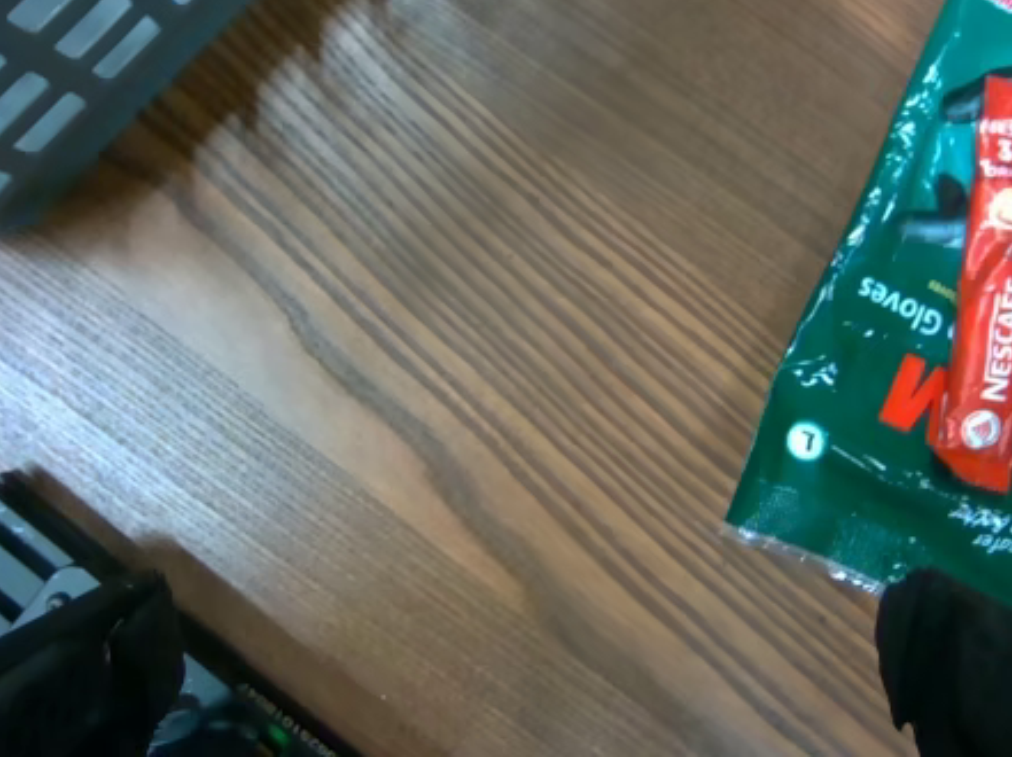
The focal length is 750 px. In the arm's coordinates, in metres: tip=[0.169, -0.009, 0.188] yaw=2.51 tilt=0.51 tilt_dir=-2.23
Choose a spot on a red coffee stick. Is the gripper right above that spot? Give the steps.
Red coffee stick: at (976, 436)
Going straight down, the gripper lands at: (530, 457)
Error right in the image ≈ 0.168 m
Error up in the image ≈ 0.011 m
Image right, in the arm's axes = (cos(yaw), sin(yaw)) = (cos(2.51), sin(2.51)) = (-0.807, 0.590)
Image up, in the arm's axes = (-sin(yaw), cos(yaw)) = (-0.590, -0.807)
Move = error right · image right + error up · image up = 0.168 · (-0.807, 0.590) + 0.011 · (-0.590, -0.807) = (-0.142, 0.090) m
Target = tip + move = (0.169, -0.009) + (-0.142, 0.090) = (0.027, 0.081) m
Length of the move = √((-0.142)² + 0.090²) = 0.168 m
Lined up (within 0.02 m)? 0.168 ≥ 0.02, so no
